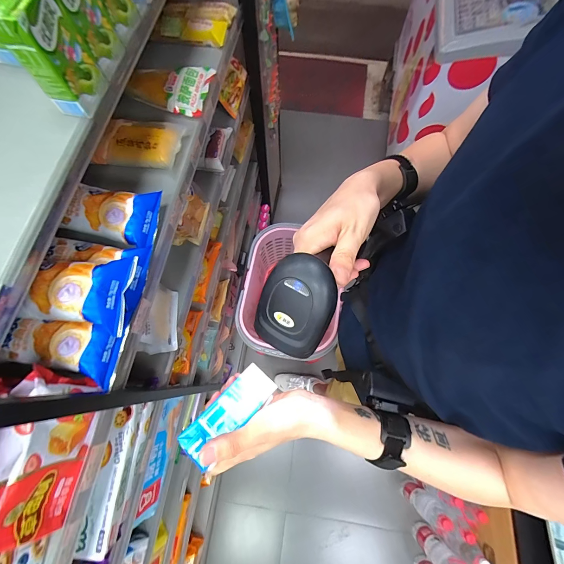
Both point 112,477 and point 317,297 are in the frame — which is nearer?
point 317,297

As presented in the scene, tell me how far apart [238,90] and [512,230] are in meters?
0.830

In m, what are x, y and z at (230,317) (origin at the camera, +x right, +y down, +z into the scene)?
(-0.211, 0.144, 1.168)

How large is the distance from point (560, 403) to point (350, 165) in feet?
7.376

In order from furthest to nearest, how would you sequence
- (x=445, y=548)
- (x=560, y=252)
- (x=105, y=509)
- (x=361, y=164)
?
(x=361, y=164)
(x=445, y=548)
(x=105, y=509)
(x=560, y=252)

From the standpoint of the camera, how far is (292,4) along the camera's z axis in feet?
2.673

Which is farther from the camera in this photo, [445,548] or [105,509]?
[445,548]

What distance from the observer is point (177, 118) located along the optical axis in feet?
1.888

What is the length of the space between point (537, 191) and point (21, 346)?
57.1cm

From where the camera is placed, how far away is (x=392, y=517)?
1276 mm

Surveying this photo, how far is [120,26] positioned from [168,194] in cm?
23.2

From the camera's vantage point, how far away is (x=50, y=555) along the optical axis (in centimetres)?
35.0

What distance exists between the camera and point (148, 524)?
64.5 cm

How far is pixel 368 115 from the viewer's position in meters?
2.254

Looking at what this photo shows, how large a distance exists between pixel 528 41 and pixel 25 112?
587 millimetres

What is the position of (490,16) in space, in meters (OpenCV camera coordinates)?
(0.840, -1.069, 1.143)

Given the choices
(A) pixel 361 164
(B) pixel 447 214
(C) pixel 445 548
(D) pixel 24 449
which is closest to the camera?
(B) pixel 447 214

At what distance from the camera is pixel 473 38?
1.132 metres

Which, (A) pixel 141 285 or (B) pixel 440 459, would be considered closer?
(B) pixel 440 459

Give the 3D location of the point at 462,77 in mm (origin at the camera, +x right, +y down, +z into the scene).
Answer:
(763, -867, 1201)

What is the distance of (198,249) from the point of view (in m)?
0.678

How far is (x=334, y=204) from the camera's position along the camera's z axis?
29.0 cm

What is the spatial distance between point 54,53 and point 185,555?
4.494 feet
